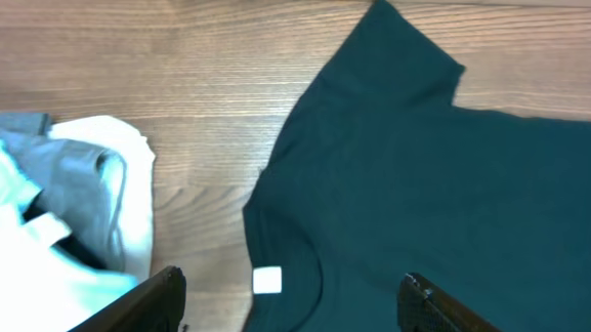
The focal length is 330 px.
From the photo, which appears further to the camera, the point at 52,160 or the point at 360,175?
the point at 360,175

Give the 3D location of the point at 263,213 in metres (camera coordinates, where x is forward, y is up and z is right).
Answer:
(0.419, -0.060, -0.040)

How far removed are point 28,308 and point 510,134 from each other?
0.58 m

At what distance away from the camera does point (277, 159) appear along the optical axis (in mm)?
430

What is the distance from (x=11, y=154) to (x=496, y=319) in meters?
0.59

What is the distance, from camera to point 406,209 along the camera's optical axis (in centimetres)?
44.1

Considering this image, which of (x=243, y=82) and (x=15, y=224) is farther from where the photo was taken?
(x=243, y=82)

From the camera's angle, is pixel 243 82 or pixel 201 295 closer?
pixel 201 295

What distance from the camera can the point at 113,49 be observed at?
1.389 ft

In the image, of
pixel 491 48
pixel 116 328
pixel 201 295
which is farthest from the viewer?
pixel 491 48

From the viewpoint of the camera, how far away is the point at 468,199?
45.4 cm

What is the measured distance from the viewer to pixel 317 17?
46.0 centimetres

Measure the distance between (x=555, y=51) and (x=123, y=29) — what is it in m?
0.62

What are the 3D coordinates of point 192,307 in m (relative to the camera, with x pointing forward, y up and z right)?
(0.396, -0.170, -0.124)

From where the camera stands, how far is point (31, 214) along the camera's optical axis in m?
0.31

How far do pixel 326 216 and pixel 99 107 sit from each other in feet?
1.04

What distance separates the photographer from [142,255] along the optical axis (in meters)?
0.38

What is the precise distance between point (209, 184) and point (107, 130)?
0.13 meters

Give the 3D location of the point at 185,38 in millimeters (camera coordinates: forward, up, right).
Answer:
(436, 168, -144)

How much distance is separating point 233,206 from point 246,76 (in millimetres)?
171

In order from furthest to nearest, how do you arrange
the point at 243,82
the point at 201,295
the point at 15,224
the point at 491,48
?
the point at 491,48 → the point at 243,82 → the point at 201,295 → the point at 15,224

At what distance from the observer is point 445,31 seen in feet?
1.58

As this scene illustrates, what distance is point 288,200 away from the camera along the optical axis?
1.393 feet
